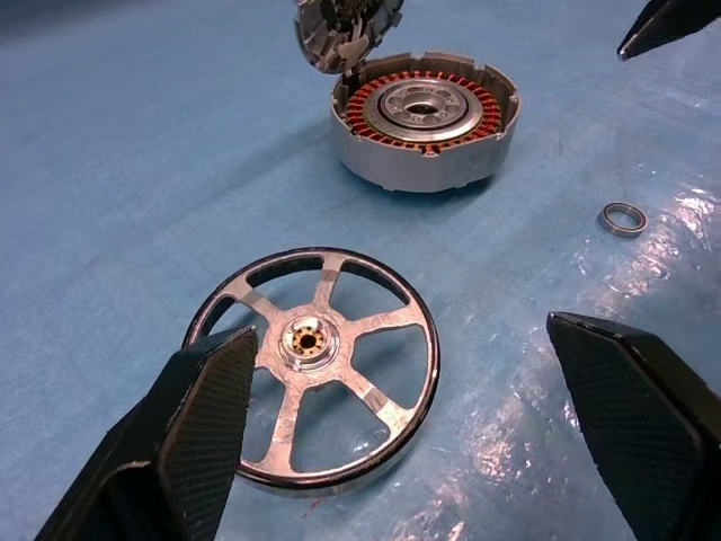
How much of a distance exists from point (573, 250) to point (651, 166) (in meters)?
0.08

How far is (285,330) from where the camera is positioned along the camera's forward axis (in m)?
0.14

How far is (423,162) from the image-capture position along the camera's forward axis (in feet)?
0.61

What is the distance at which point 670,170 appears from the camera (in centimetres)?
21.7

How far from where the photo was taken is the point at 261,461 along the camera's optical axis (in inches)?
4.90

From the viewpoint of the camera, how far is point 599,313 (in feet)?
0.55

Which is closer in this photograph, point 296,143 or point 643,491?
point 643,491

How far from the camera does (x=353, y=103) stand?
0.676 ft

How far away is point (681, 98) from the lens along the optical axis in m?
0.25

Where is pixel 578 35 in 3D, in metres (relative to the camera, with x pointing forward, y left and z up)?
(0.293, -0.148, 0.163)

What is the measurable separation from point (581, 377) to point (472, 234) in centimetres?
10.8

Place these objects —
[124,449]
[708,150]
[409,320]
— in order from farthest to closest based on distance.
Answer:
[708,150] → [409,320] → [124,449]

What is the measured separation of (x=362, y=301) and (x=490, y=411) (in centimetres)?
6.1

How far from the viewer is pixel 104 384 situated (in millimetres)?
152

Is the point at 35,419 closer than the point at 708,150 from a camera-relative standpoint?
Yes

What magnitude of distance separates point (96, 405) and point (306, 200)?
0.12 meters

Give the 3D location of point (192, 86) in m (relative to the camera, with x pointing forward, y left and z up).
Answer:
(0.252, 0.097, 0.110)

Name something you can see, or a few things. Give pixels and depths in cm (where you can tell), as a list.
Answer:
- rotor [309,337]: 14.1 cm
- small ring [623,218]
